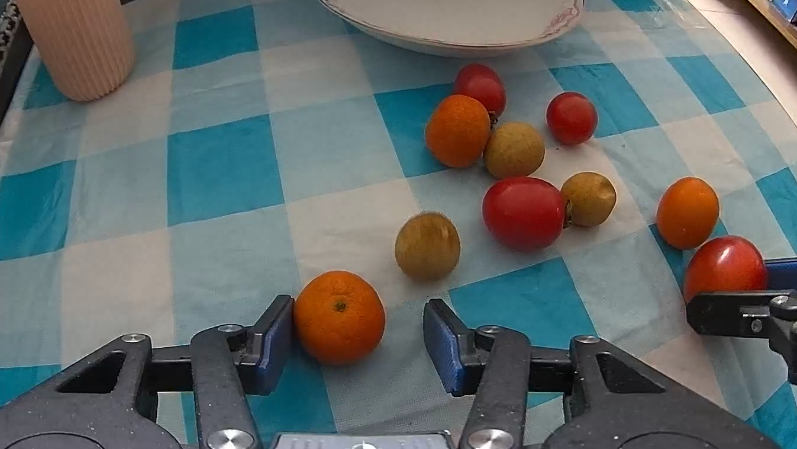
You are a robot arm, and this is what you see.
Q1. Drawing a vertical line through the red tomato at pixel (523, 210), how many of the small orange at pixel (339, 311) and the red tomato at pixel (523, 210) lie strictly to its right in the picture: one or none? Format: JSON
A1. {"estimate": "none"}

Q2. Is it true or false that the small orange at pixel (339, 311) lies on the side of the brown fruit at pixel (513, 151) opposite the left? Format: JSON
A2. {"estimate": "false"}

